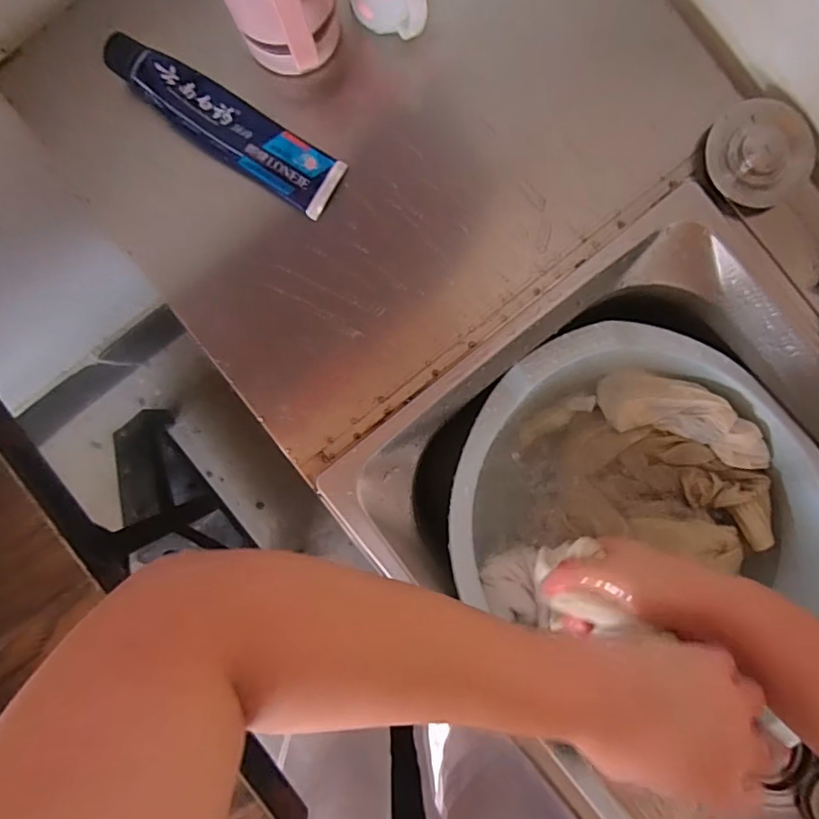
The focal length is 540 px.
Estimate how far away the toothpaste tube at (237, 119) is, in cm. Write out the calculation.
Edge pixels: (103, 50), (333, 195)
Physical size ≈ 21.7 cm
Size in pixels = √((333 - 103)² + (195 - 50)²) = 272 px
Distance = focal length × physical size / size in pixels = 540 × 21.7 / 272 = 43.1 cm
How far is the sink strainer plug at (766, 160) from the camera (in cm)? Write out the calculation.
Edge pixels: (759, 97), (759, 210)
Physical size ≈ 9.1 cm
Size in pixels = 210 - 97 = 113 px
Distance = focal length × physical size / size in pixels = 540 × 9.1 / 113 = 43.5 cm
